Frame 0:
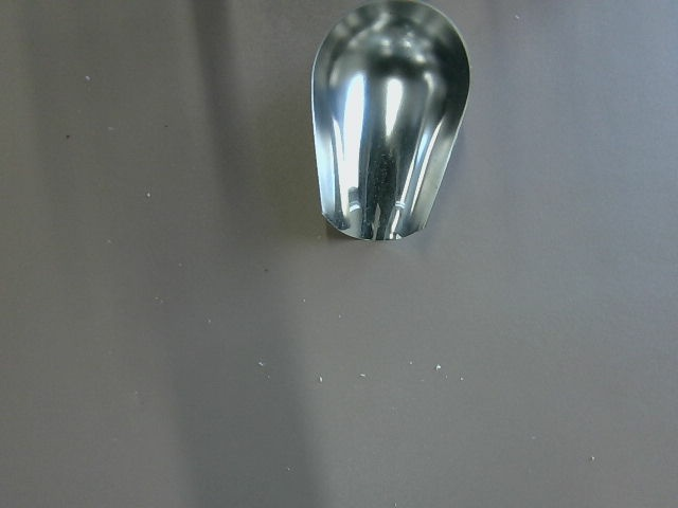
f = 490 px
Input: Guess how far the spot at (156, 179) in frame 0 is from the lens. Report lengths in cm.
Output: 34.1
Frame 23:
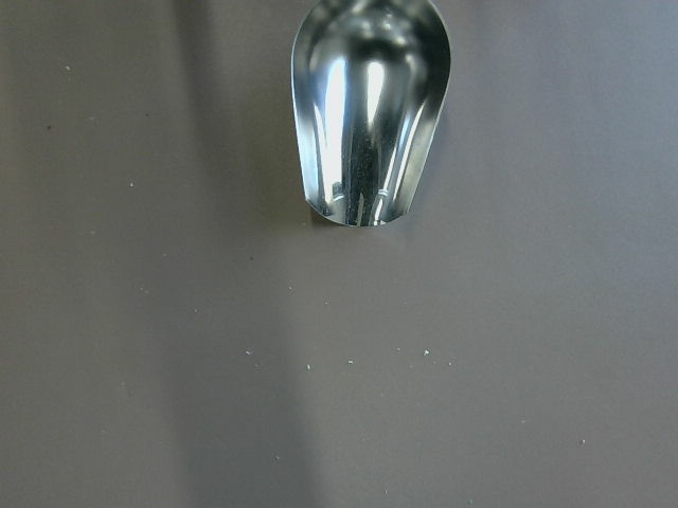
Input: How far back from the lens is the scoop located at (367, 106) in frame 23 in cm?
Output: 31.1
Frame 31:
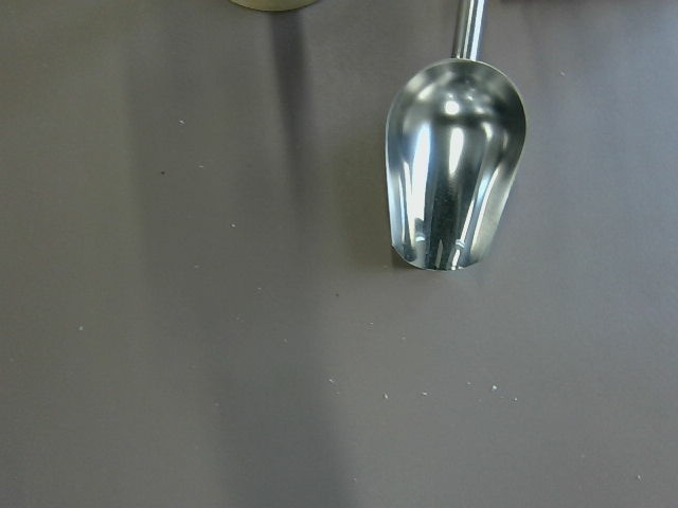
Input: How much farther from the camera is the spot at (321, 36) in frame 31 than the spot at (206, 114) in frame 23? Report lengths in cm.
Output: 5.3
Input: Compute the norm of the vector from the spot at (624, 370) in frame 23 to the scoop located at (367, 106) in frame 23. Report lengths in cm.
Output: 24.7
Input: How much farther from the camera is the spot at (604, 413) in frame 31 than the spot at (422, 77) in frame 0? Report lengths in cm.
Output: 5.2
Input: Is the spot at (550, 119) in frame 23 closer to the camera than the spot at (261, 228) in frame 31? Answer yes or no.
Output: yes
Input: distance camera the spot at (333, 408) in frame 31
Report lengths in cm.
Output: 37.0
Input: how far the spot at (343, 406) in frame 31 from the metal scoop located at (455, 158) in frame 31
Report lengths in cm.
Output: 20.2
